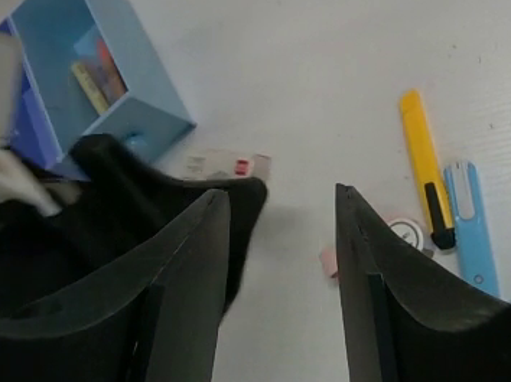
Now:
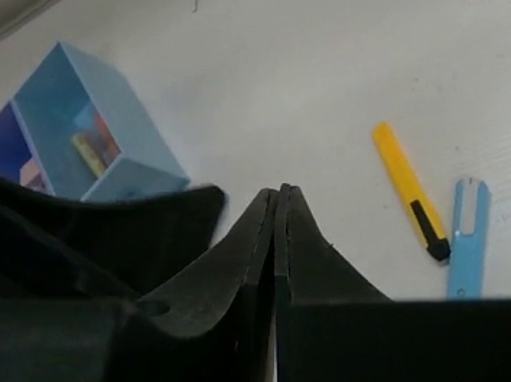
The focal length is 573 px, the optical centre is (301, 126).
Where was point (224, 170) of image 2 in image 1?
[236, 124]
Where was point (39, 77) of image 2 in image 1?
out of view
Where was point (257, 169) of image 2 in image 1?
[272, 125]
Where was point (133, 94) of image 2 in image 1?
[140, 25]
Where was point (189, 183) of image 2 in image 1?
[195, 131]
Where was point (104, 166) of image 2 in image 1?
[106, 101]
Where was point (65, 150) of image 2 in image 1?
[64, 78]
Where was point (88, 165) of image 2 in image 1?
[88, 96]
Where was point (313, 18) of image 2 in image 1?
out of view
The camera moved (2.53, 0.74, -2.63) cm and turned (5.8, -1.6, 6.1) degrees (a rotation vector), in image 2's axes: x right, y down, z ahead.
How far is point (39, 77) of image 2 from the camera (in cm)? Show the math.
Same point in image 1: out of view, so can't triangulate
Depth ≈ 51.8 cm
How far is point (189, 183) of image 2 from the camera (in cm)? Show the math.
Same point in image 1: (195, 131)
Lens distortion: small
Without the rotation = (195, 131) rotated by (-5.8, 1.6, -6.1) degrees = (215, 199)
Shift in x = 215 - 189 = 26 px
Pixels from centre = 215 - 301 = -86 px
Depth = (focal length · move right - pixels from centre · move ahead) / shift = (573 · 2.53 - (-86) · (-2.63)) / 26 = (1449.69 - 226.18) / 26 = 1223.51 / 26 = 47.1 cm
